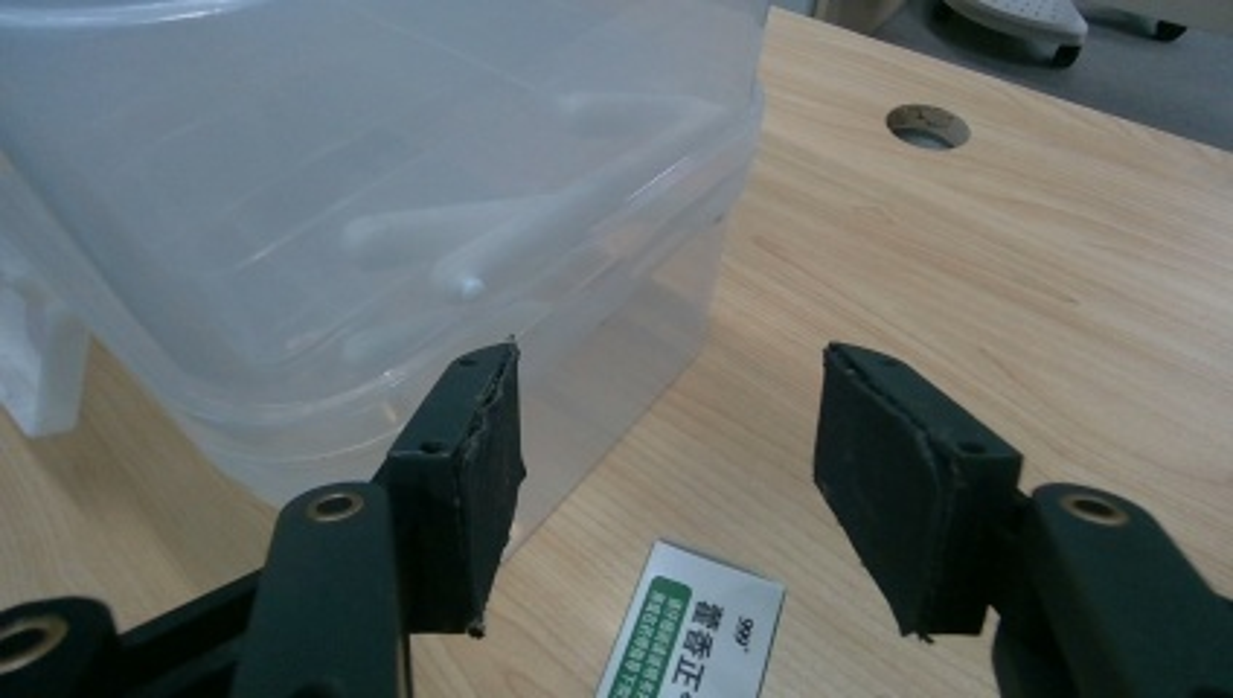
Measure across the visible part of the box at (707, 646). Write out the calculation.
Physical size ≈ 2.7 cm
Opposite edges: (627, 617), (766, 668)
Apparent size = sqrt((766 - 627)^2 + (668 - 617)^2) = 148 px
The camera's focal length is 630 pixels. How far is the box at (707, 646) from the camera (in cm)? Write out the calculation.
Depth = focal length * physical size / apparent size = 630 * 2.7 / 148 = 11.5 cm
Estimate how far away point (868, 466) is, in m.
0.09
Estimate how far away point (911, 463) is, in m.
0.08
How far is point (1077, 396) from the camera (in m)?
0.26
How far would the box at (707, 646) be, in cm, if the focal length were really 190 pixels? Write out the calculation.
Depth = focal length * physical size / apparent size = 190 * 2.7 / 148 = 3.5 cm
